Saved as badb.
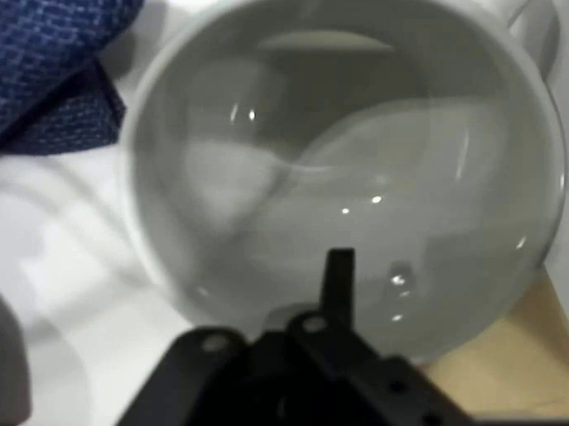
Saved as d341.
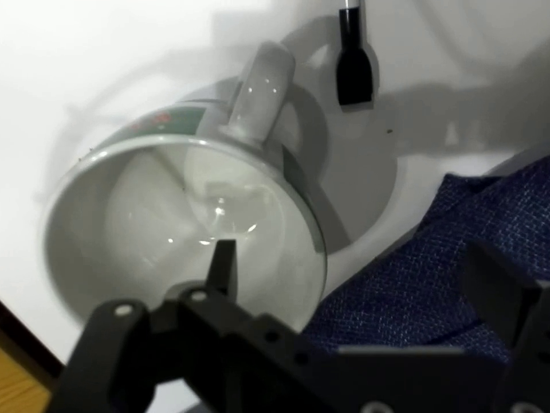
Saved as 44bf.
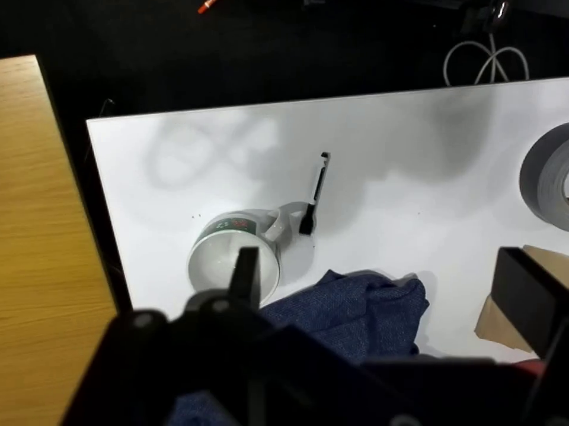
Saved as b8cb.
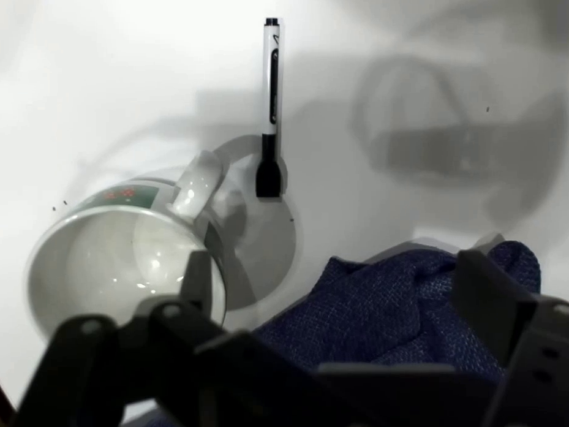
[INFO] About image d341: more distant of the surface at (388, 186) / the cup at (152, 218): surface at (388, 186)
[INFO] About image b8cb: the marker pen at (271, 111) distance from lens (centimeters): 31.0
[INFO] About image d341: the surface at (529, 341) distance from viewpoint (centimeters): 9.1
